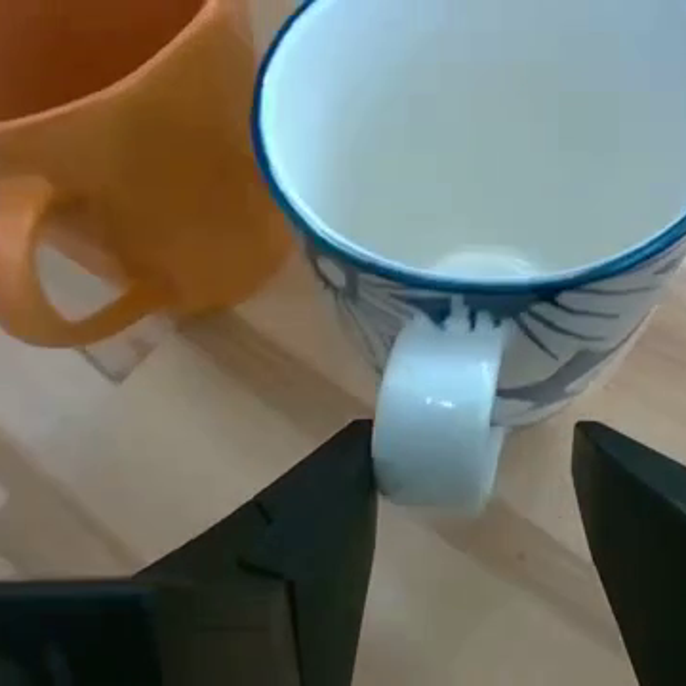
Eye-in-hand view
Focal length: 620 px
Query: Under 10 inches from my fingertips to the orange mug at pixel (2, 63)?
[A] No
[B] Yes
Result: [B] Yes
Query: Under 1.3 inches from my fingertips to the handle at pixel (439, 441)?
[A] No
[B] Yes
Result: [B] Yes
